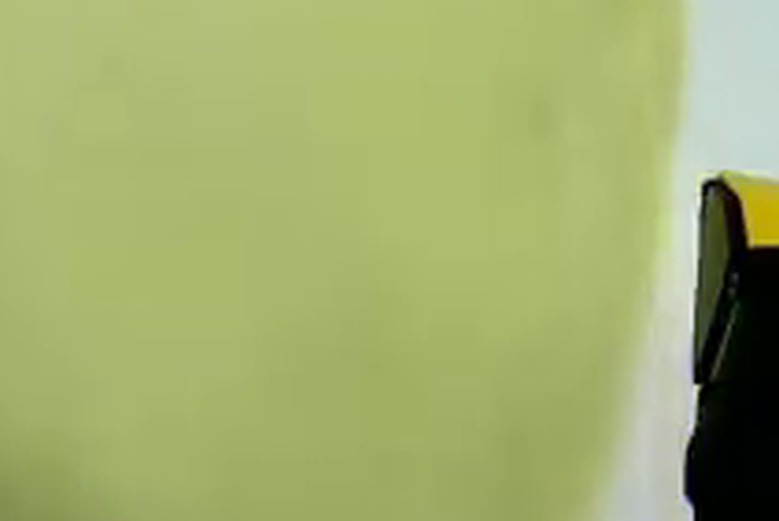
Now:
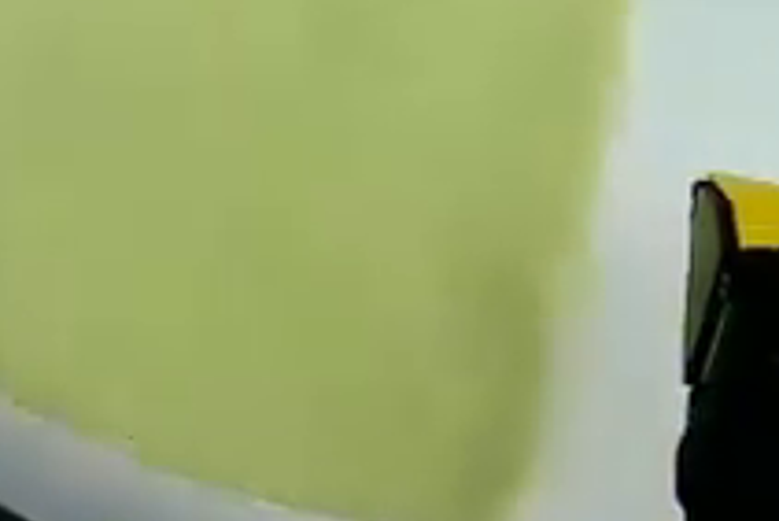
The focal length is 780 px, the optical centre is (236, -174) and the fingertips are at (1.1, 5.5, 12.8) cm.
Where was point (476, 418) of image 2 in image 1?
out of view
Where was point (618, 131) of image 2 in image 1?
[636, 415]
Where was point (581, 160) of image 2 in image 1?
[599, 450]
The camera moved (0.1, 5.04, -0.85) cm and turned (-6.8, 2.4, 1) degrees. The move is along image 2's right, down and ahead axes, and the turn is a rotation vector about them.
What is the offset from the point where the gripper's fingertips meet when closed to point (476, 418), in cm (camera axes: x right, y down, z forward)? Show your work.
Same point in image 1: out of view, so can't triangulate
Estimated depth ≈ 11.0 cm
Right of the camera ≈ 4.5 cm
Down from the camera ≈ 11.1 cm
Offset = (right, down, depth) − fingertips = (4.5, 11.1, 11.0) − (1.1, 5.5, 12.8) = (3.4, 5.6, -1.8) cm
Would closing now pinch that exact spot? no
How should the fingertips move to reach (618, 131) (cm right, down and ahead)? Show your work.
Same point in image 1: (636, 415)
Lens distortion: too large to triangulate
Estimated depth ≈ 13.9 cm
Right of the camera ≈ 7.9 cm
Down from the camera ≈ 6.3 cm
Offset = (right, down, depth) − fingertips = (7.9, 6.3, 13.9) − (1.1, 5.5, 12.8) = (6.8, 0.8, 1.1) cm
Would closing now pinch that exact spot? no
